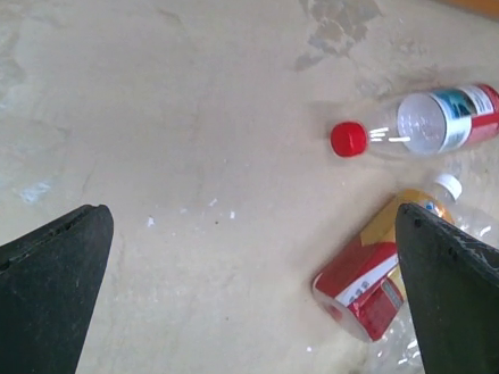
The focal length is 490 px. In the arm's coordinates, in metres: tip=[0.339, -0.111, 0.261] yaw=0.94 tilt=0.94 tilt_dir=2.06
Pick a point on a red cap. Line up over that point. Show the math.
Red cap: pixel (348, 135)
Where the gripper would land: (92, 156)
Gap right in the image ≈ 0.205 m
Gap up in the image ≈ 0.015 m
Image right, in the arm's axes = (cos(yaw), sin(yaw)) = (cos(0.94), sin(0.94)) = (0.590, 0.808)
Image up, in the arm's axes = (-sin(yaw), cos(yaw)) = (-0.808, 0.590)
Move = gap right · image right + gap up · image up = 0.205 · (0.590, 0.808) + 0.015 · (-0.808, 0.590) = (0.109, 0.174) m
New position = tip + move = (0.339, -0.111) + (0.109, 0.174) = (0.448, 0.063) m
Distance to move = √(0.109² + 0.174²) = 0.205 m
Lined up before moving (within 0.02 m)? 0.205 ≥ 0.02, so no
